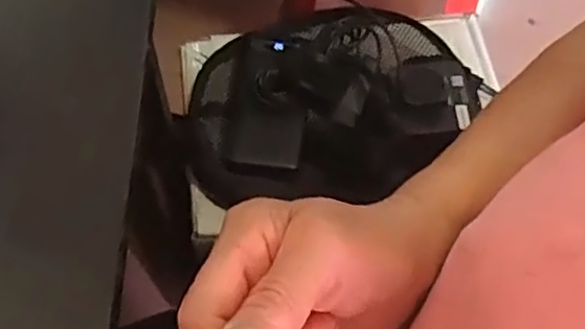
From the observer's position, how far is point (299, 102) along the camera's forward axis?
623 mm

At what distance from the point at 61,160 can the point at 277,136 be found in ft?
0.69

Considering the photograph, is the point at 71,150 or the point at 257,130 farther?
the point at 257,130

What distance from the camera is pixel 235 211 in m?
0.27

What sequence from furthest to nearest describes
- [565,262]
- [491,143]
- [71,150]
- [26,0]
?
[71,150] → [26,0] → [491,143] → [565,262]

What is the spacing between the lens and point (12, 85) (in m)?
0.45

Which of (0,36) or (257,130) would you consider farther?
(257,130)

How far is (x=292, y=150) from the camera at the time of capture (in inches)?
23.83

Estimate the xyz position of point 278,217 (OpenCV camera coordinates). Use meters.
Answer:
(-0.005, 0.022, 0.269)

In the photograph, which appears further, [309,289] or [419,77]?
[419,77]

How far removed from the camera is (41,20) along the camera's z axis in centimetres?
42.5

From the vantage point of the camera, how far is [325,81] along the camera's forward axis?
619mm

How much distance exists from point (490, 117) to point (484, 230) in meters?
0.10

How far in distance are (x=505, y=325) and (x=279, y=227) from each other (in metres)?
0.09

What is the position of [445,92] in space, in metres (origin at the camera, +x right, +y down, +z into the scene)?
(0.143, -0.068, 0.628)

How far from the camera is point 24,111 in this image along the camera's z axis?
0.45 metres

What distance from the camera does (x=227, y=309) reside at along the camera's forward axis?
249 mm

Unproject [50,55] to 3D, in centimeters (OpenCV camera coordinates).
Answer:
(-15.9, -7.2, 43.7)

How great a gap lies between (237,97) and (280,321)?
0.42m

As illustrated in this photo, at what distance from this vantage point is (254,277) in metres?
0.26

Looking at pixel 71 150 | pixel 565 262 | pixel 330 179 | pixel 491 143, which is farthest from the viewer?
pixel 330 179

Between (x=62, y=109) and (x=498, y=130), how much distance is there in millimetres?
287

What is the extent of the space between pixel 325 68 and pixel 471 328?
389mm
